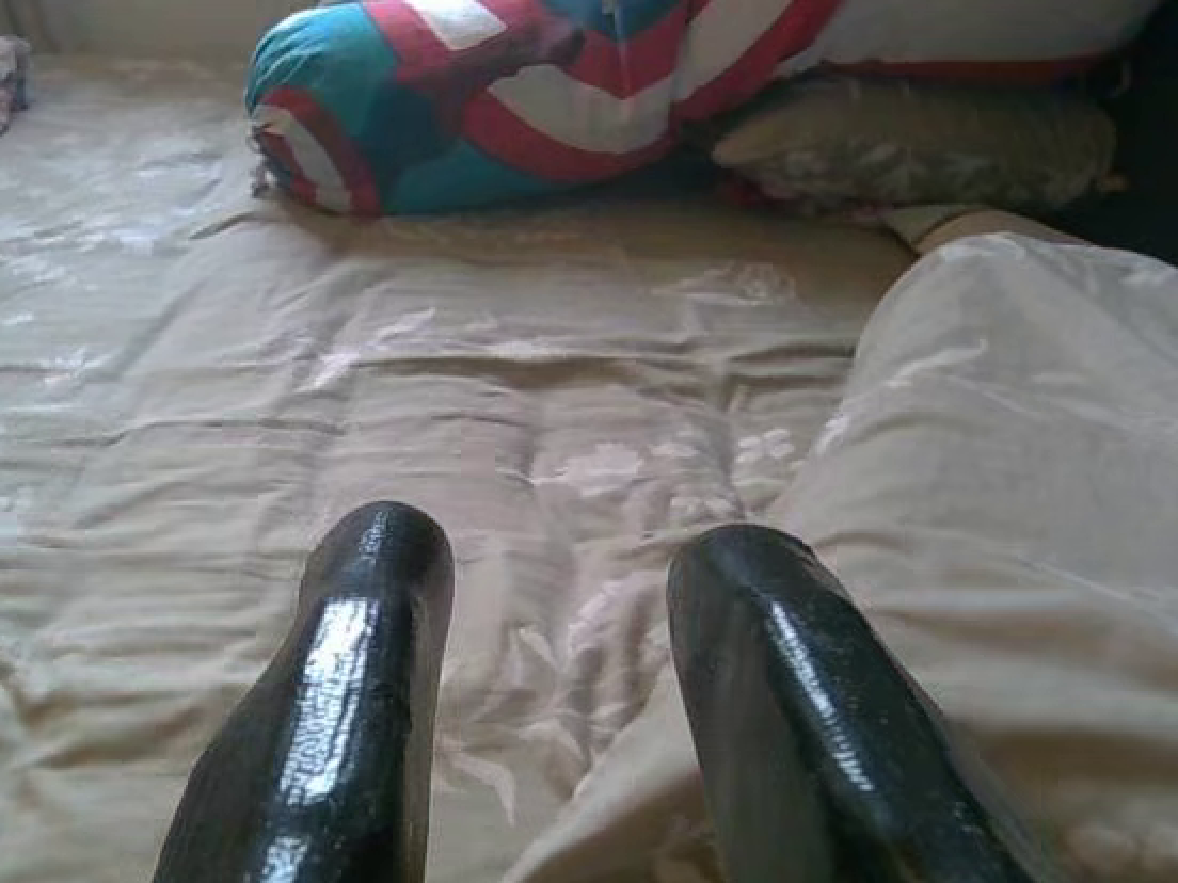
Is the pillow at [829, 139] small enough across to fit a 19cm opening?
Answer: yes
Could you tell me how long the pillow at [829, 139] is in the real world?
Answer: 43.3cm
